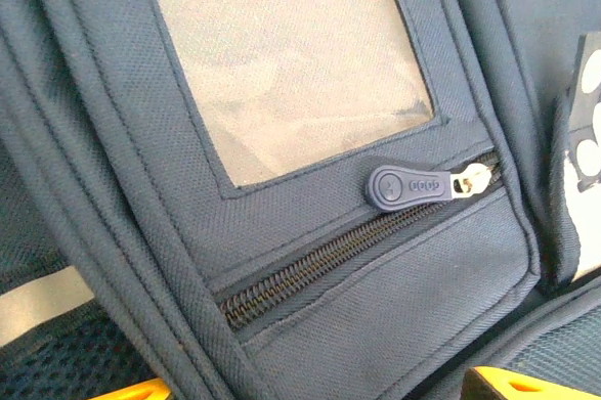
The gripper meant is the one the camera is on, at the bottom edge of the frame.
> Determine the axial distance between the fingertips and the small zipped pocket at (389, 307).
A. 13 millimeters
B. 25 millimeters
B.
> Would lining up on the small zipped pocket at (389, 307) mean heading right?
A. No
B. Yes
B.
